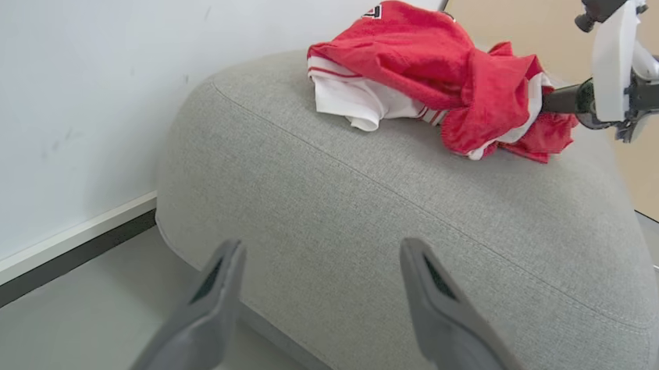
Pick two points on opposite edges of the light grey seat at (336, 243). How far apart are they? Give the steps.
Actual size ≈ 52.9 cm
Endpoints: (158, 195), (657, 329)
Size in pixels = √((657 − 158)² + (329 − 195)²) = 517 px
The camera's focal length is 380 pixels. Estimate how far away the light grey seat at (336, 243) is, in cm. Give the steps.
Distance = focal length × actual size ÷ size in pixels = 380 × 52.9 ÷ 517 = 38.9 cm
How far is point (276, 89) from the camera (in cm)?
40.9
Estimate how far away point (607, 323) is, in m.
0.308
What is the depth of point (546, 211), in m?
0.353
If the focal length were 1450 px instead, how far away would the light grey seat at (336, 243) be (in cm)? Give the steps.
Distance = focal length × actual size ÷ size in pixels = 1450 × 52.9 ÷ 517 = 148.4 cm
